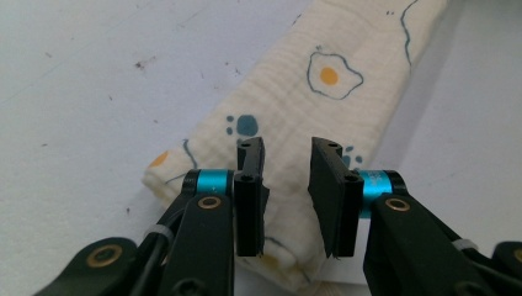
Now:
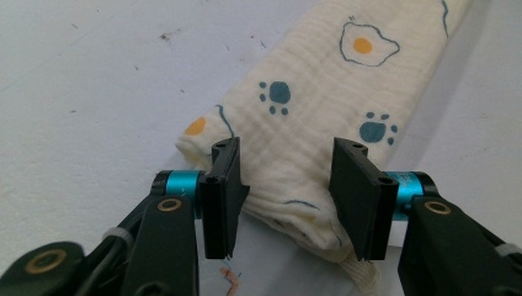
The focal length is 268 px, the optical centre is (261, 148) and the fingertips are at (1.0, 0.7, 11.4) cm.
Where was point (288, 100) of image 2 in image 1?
[256, 133]
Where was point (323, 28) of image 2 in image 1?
[290, 60]
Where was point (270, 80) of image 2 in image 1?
[237, 114]
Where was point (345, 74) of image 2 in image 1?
[312, 106]
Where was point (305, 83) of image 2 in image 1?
[273, 115]
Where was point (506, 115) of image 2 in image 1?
[472, 139]
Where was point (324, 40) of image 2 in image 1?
[291, 71]
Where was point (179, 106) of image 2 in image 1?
[152, 137]
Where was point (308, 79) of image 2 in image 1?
[276, 111]
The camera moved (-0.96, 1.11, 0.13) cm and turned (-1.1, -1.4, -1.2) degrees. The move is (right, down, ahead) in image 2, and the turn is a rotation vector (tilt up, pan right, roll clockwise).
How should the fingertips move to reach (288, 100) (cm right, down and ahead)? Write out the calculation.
Match in image 1: (256, 133)
Lens distortion: small
With the camera's turn undone = (256, 133) rotated by (1.1, 1.4, 1.2) degrees = (263, 128)
Shift in y = 128 - 100 = 28 px
Pixels from centre = 128 - 148 = -20 px
Depth = (focal length * move down - pixels from centre * move ahead) / shift = (268 * 1.11 - (-20) * 0.13) / 28 = (297.48 - (-2.6)) / 28 = 300.08 / 28 = 10.7 cm
Right of the camera = (x - centre x) * depth / focal length = (288 - 261) * 10.7 / 268 = 1.1 cm
Down from the camera = (y - centre y) * depth / focal length = (100 - 148) * 10.7 / 268 = -1.9 cm
Offset = (right, down, depth) - fingertips = (1.1, -1.9, 10.7) - (1.0, 0.7, 11.4) = (0.1, -2.6, -0.7) cm
Is that point where the fingertips would close? no
